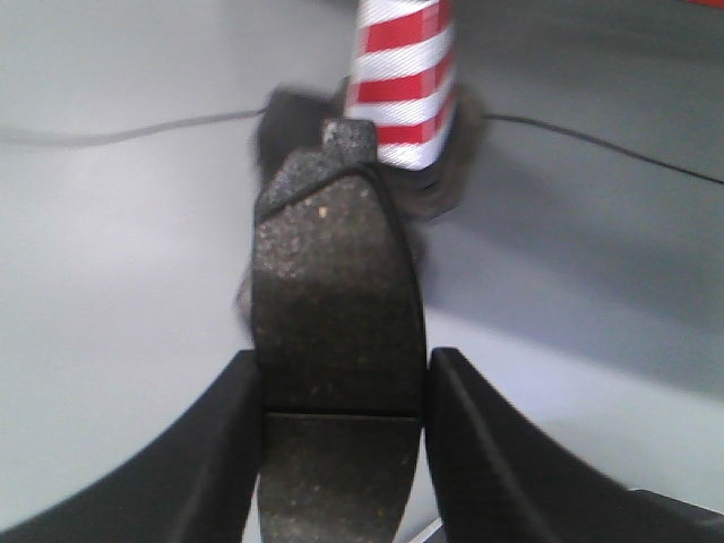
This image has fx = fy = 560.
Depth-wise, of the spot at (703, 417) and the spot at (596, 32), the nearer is the spot at (703, 417).
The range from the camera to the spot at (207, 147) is 4.6 ft.
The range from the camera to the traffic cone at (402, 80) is 3.5 ft.
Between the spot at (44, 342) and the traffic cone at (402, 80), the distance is 3.1 ft.
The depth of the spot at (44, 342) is 4.1 ft.
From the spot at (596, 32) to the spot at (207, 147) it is 3.5 ft.
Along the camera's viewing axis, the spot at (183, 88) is 4.9 ft out.
